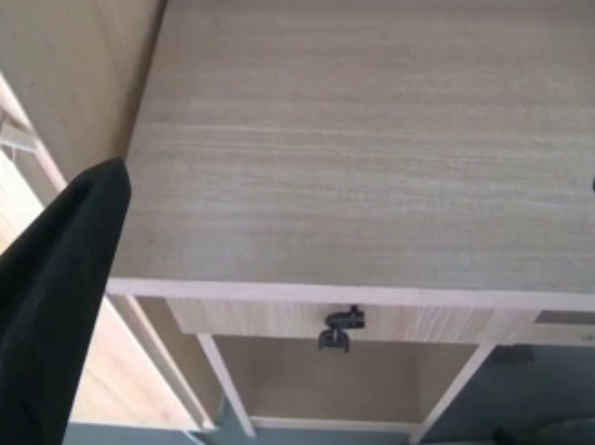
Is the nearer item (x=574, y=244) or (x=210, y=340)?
(x=574, y=244)

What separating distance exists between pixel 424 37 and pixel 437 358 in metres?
0.460

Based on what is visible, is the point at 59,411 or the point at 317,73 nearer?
the point at 59,411

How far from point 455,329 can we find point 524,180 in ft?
0.465

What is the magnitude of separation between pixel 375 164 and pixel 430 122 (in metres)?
0.062

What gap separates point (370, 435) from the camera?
41.97 inches

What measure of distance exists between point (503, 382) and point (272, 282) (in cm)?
84.4

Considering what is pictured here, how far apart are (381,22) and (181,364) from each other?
482 mm

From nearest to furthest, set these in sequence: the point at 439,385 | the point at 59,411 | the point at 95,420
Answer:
the point at 59,411 < the point at 439,385 < the point at 95,420

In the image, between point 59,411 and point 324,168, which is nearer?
point 59,411

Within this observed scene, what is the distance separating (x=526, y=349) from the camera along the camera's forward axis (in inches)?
44.96

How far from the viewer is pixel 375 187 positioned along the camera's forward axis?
1.471 ft

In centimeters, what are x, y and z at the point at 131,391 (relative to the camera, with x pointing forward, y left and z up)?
(79.9, 21.4, -22.2)

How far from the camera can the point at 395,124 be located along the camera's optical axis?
48.0 centimetres

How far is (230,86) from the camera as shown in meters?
0.502

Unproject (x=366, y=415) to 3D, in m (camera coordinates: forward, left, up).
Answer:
(0.966, -0.112, -0.307)

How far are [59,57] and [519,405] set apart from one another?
998 mm

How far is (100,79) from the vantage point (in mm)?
447

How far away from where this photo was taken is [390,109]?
0.487 meters

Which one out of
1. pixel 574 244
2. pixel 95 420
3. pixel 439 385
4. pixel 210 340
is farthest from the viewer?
pixel 95 420

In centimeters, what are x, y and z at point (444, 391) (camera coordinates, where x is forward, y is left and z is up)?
(76.7, -18.7, -21.4)

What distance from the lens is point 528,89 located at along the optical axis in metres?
0.499

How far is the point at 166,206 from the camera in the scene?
1.446 ft
